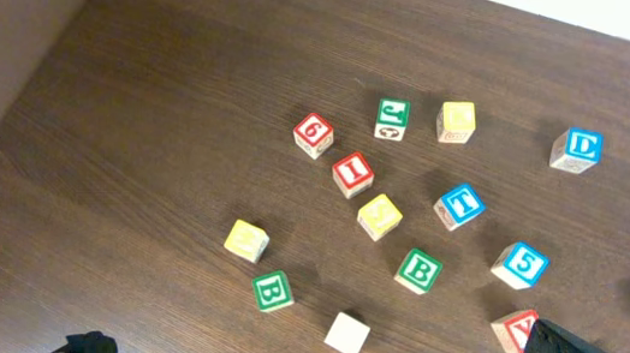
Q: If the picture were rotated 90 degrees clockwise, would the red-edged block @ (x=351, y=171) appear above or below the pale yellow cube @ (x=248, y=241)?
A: below
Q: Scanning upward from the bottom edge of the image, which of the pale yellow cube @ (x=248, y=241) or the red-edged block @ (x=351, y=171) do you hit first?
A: the pale yellow cube
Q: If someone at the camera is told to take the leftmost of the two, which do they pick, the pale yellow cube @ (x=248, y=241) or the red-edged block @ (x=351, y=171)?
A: the pale yellow cube
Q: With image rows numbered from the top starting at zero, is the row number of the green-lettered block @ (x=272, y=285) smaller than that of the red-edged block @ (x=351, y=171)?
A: no
